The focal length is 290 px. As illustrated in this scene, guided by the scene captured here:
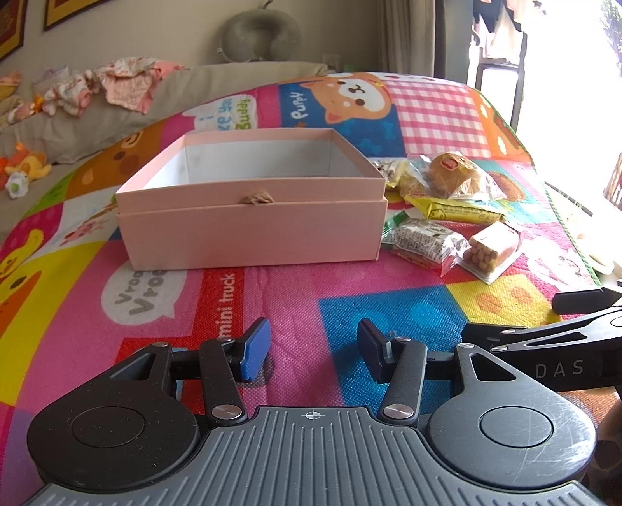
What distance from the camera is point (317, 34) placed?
100.8 cm

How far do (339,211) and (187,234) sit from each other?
0.357 feet

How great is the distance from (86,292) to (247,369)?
0.173 metres

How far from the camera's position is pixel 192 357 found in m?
0.090

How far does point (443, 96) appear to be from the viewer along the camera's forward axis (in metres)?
0.470

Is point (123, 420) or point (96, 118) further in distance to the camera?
point (96, 118)

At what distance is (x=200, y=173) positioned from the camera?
0.348 meters

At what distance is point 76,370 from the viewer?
0.402ft

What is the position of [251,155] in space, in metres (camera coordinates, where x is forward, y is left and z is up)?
(0.348, 0.077, 0.130)

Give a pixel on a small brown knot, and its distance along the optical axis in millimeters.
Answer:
[258,198], 184 millimeters

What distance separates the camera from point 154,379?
0.225 ft

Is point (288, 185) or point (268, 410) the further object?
point (288, 185)

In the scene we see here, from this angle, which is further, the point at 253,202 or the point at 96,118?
the point at 96,118

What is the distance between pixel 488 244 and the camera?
0.710 ft

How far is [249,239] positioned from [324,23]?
1.288 m

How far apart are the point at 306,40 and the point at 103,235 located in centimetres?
122.3

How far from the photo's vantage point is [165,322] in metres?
0.165

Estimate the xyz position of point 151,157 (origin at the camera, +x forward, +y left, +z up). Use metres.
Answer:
(0.397, 0.259, 0.163)
